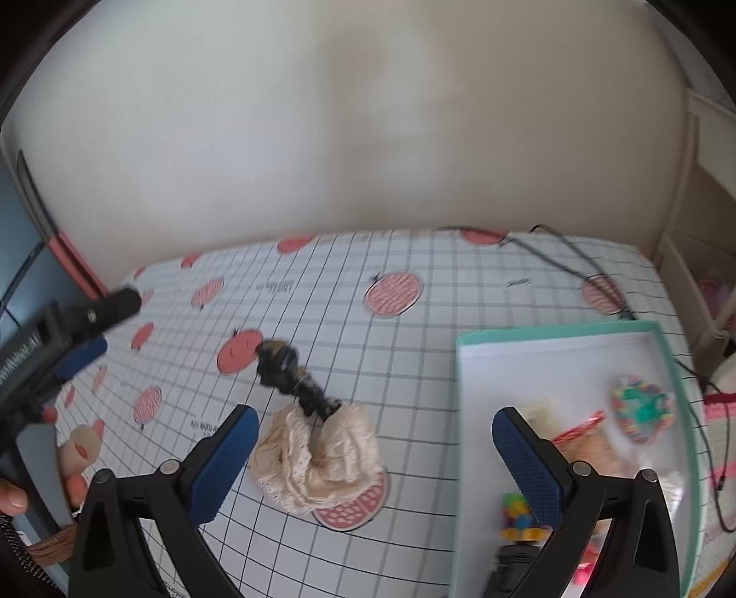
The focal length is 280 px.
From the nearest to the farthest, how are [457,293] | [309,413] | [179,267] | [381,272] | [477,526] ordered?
[477,526]
[309,413]
[457,293]
[381,272]
[179,267]

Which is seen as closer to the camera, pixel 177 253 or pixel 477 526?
pixel 477 526

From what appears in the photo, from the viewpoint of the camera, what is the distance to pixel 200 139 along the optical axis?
0.382 metres

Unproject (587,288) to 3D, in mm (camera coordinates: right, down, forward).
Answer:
(253, -39, 261)

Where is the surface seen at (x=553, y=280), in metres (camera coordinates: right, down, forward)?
(0.212, -0.048, 0.281)

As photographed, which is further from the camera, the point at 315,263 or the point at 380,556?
the point at 315,263

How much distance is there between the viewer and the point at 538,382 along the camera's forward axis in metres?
0.212

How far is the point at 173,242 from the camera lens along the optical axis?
626 millimetres

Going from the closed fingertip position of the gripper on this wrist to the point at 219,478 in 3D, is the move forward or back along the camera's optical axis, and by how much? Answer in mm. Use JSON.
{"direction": "back", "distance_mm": 60}

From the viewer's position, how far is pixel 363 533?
0.571 ft

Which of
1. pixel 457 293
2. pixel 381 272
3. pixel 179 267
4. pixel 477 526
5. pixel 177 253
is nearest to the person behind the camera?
pixel 477 526

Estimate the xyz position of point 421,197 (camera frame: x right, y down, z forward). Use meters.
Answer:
(0.078, -0.198, 0.415)

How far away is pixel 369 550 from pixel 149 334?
1.620ft

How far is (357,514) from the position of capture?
186mm

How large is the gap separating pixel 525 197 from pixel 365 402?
37.7cm

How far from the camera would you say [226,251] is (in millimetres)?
495

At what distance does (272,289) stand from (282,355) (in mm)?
229

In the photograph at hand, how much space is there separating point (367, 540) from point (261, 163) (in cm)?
54.6

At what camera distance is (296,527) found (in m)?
0.184

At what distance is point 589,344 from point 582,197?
0.270m

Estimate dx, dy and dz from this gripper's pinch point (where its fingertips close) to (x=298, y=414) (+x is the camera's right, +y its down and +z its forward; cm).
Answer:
(-6.2, 4.0, 9.0)

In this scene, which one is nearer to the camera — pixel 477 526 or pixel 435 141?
pixel 477 526

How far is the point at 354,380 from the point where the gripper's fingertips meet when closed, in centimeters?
13.8

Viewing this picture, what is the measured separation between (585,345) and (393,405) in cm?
19.5

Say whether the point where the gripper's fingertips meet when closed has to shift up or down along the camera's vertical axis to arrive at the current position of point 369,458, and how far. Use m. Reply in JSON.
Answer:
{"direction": "down", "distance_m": 0.060}

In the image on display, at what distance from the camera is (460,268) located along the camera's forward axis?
0.324 m

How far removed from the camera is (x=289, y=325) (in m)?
0.329
